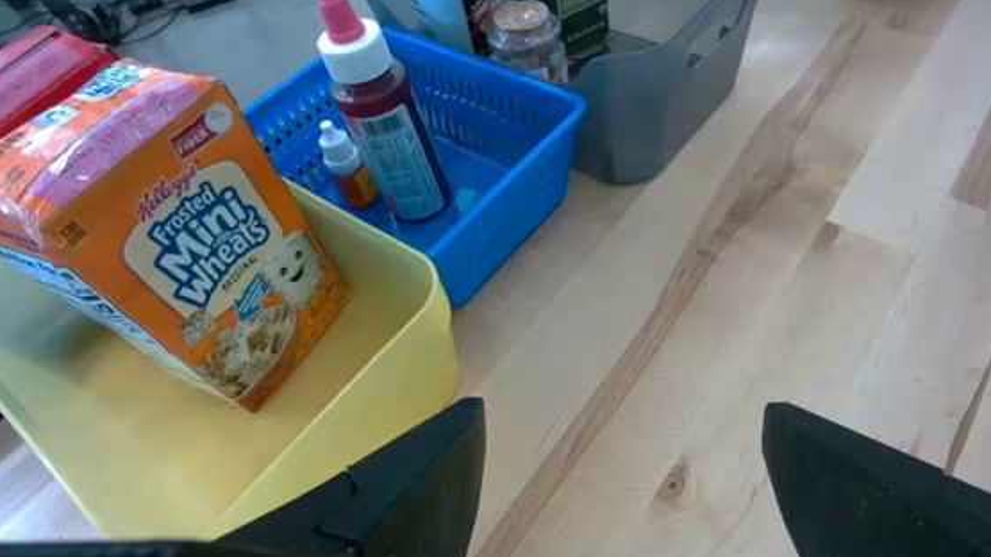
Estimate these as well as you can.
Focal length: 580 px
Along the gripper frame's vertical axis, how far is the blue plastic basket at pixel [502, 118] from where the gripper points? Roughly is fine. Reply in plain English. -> It's 5cm up in the gripper's frame.
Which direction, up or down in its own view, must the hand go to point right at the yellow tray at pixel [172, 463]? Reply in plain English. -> That's a move down.
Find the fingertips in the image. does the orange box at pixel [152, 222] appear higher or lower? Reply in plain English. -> In the image, the orange box at pixel [152, 222] appears higher than the fingertips.
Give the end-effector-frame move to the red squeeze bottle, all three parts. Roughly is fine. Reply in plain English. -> Go 10cm left, 6cm up and 17cm forward.
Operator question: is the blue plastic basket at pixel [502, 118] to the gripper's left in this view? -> Yes
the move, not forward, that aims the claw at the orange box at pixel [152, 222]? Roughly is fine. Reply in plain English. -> Move 15cm left and 2cm up.
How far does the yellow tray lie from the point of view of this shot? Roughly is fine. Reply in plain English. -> That's 25cm.
